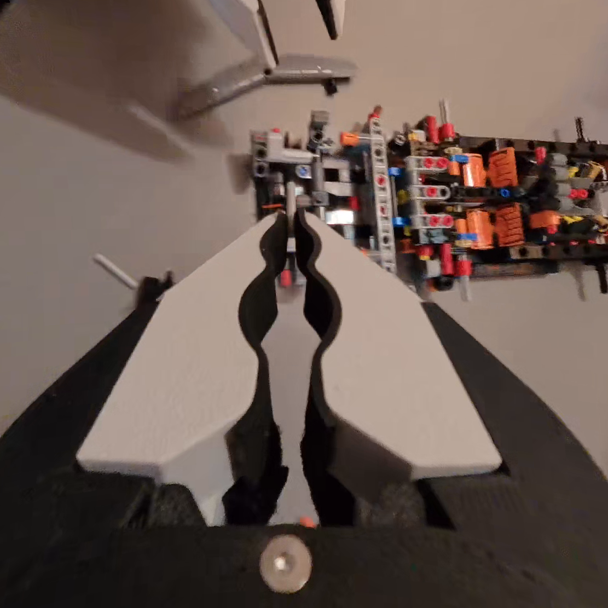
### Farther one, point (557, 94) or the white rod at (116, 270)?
It would be point (557, 94).

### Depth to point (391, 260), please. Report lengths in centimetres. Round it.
Roughly 23 cm.

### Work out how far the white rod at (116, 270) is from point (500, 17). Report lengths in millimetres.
Straight line: 308 mm.

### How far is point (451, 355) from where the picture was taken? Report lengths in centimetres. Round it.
Roughly 8 cm.

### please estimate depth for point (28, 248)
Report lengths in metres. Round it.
About 0.20 m.

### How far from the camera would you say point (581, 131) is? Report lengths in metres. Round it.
About 0.29 m.

